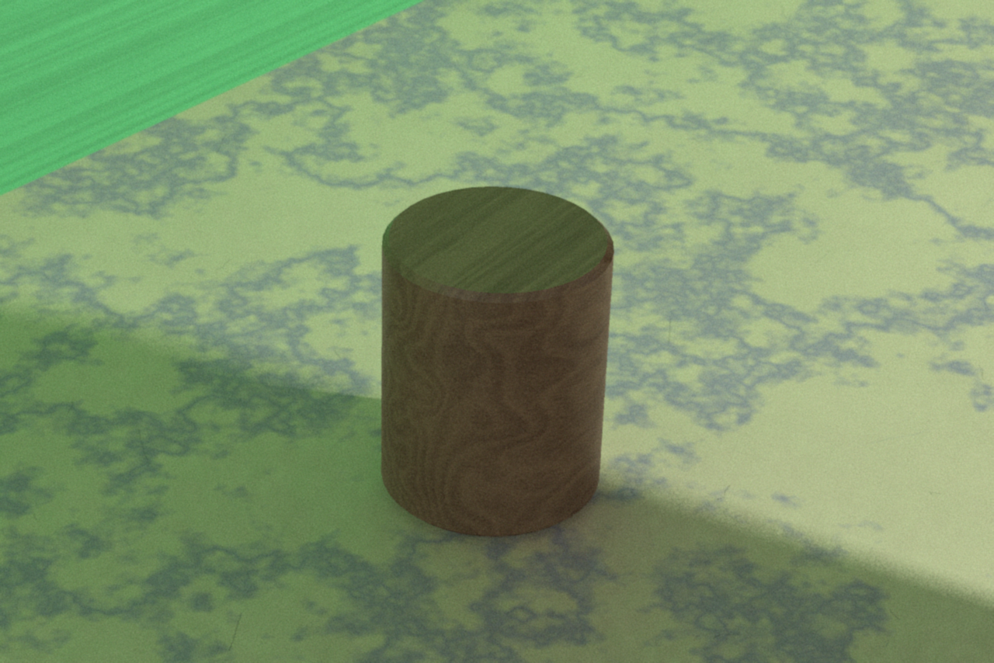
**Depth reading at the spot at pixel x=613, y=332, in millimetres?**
553 mm.

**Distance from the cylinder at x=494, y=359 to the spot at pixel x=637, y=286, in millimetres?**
123 mm.

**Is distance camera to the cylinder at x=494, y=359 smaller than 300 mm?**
Nope.

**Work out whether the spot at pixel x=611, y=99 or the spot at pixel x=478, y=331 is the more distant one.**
The spot at pixel x=611, y=99.

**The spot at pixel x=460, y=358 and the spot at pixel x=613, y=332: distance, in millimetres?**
102 mm.

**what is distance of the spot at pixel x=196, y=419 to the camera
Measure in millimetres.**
515 mm.

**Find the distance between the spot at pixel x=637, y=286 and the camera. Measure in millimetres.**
572 mm.

